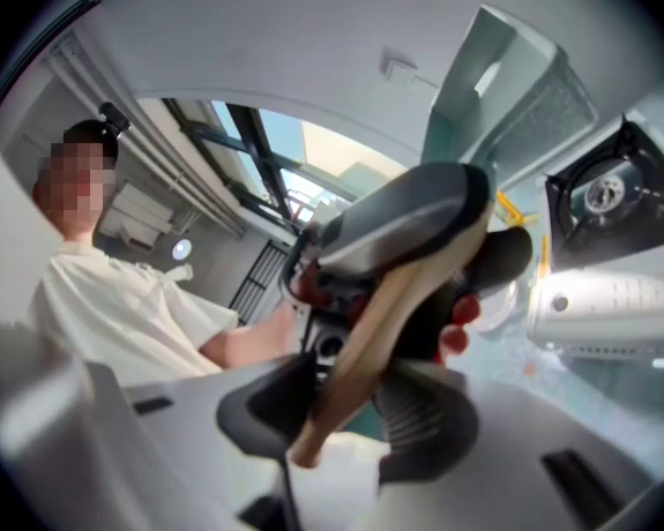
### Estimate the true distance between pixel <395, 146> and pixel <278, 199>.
7.7 ft.

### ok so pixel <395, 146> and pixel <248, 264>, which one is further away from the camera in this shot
Pixel <248, 264>.

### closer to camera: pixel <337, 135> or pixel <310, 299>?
Pixel <310, 299>.

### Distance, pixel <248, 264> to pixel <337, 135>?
15.9 ft.

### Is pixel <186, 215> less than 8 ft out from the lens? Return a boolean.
False

